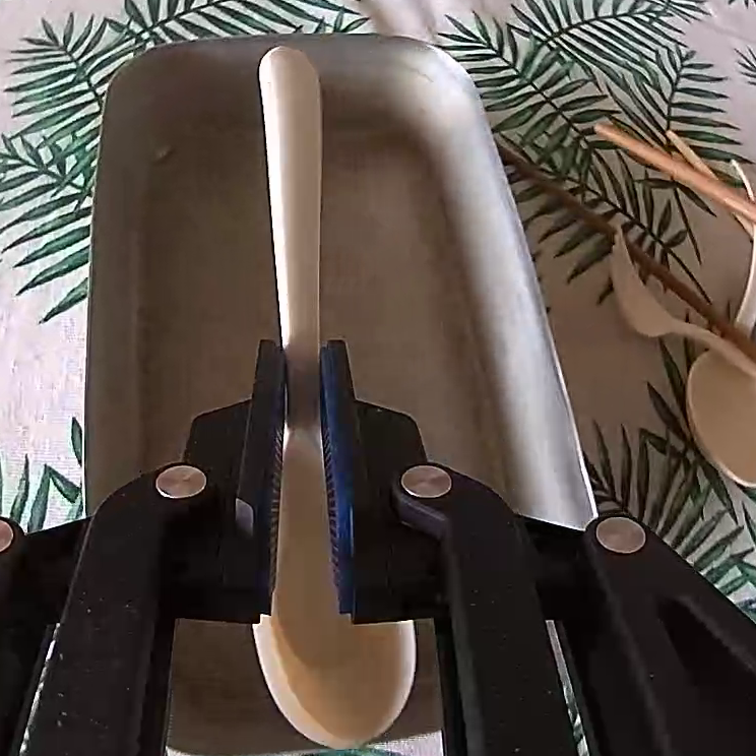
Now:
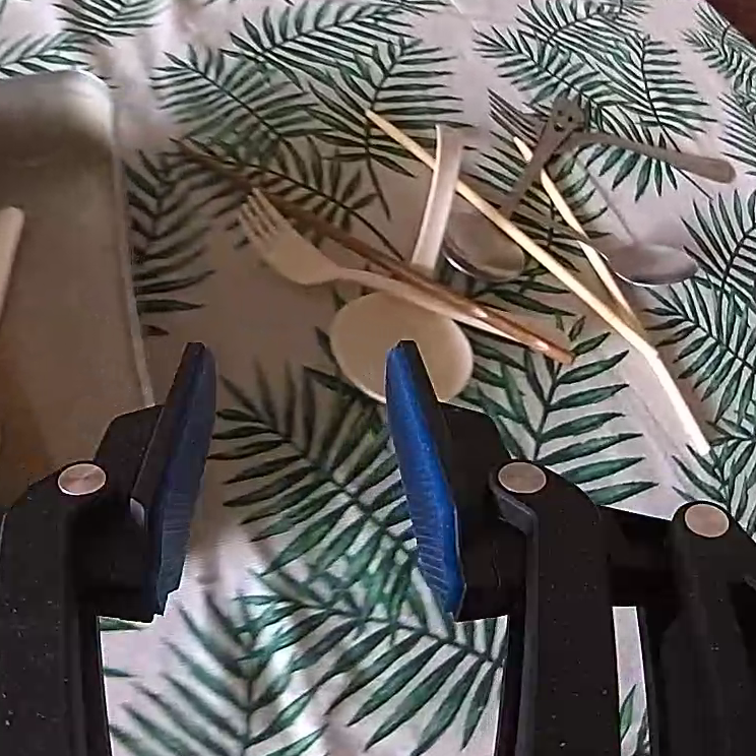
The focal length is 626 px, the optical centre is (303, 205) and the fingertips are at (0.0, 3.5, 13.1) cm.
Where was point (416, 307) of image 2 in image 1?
[735, 369]
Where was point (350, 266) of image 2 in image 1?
[681, 316]
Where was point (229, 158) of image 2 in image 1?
[545, 165]
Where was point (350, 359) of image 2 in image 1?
[706, 427]
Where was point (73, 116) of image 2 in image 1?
[392, 95]
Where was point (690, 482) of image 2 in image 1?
out of view
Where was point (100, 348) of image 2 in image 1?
[434, 396]
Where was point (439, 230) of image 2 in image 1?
out of view
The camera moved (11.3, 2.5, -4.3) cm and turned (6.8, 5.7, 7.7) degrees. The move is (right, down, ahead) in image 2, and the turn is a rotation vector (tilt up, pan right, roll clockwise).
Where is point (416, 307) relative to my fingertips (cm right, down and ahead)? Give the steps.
Same point in image 1: (735, 369)
Lens distortion: too large to triangulate
Depth by eye ≈ 24.6 cm
Right of the camera = (x - centre x) · depth / focal length = (416 - 303) · 24.6 / 626 = 4.4 cm
Down from the camera = (y - centre y) · depth / focal length = (307 - 205) · 24.6 / 626 = 4.0 cm
Offset = (right, down, depth) - fingertips = (4.4, 4.0, 24.6) - (0.0, 3.5, 13.1) = (4.4, 0.5, 11.5) cm
Between the fingers? no
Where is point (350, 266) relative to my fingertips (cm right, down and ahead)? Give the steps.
Same point in image 1: (681, 316)
Lens distortion: too large to triangulate
Depth by eye ≈ 27.1 cm
Right of the camera = (x - centre x) · depth / focal length = (350 - 303) · 27.1 / 626 = 2.0 cm
Down from the camera = (y - centre y) · depth / focal length = (266 - 205) · 27.1 / 626 = 2.6 cm
Offset = (right, down, depth) - fingertips = (2.0, 2.6, 27.1) - (0.0, 3.5, 13.1) = (2.0, -0.9, 14.0) cm
Between the fingers? no
